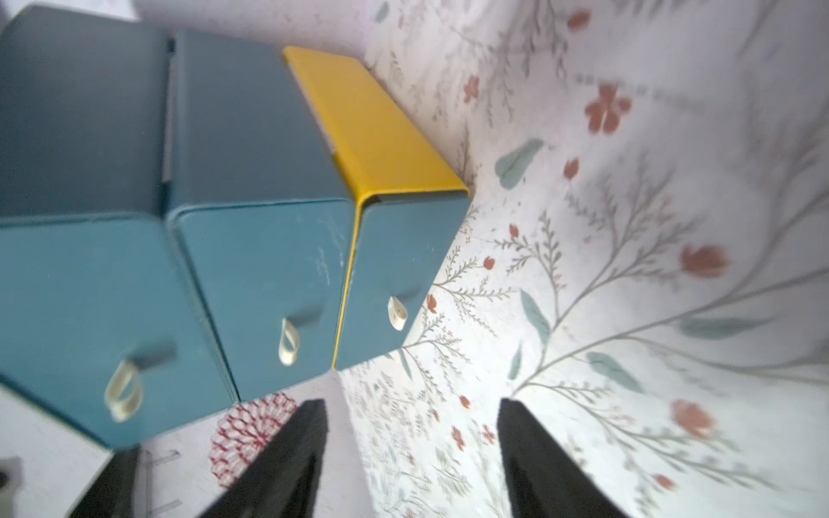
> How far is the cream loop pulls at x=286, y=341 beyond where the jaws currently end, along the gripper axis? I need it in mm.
74 millimetres.
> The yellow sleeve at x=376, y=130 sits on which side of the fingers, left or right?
Left.
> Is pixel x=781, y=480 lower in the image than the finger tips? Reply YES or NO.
YES.
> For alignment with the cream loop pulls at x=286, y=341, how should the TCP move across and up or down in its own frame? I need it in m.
Left 0.078 metres, then down 0.037 metres.
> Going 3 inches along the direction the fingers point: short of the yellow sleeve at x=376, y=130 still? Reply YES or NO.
YES.
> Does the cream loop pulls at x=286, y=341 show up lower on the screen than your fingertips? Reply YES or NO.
NO.
